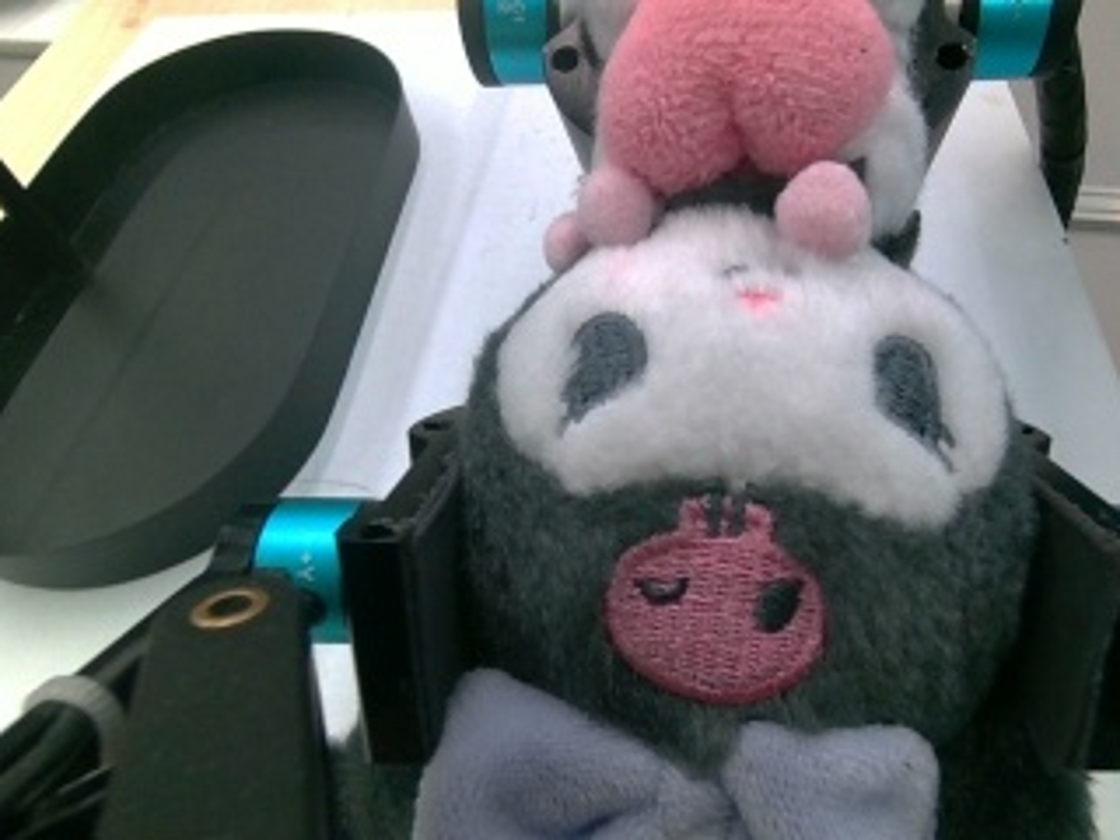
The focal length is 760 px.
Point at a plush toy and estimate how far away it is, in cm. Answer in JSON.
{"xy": [754, 92], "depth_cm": 6.6}
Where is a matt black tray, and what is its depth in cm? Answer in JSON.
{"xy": [120, 390], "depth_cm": 30.3}
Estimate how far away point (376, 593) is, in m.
0.064
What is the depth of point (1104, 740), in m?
0.065
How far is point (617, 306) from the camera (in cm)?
6.4
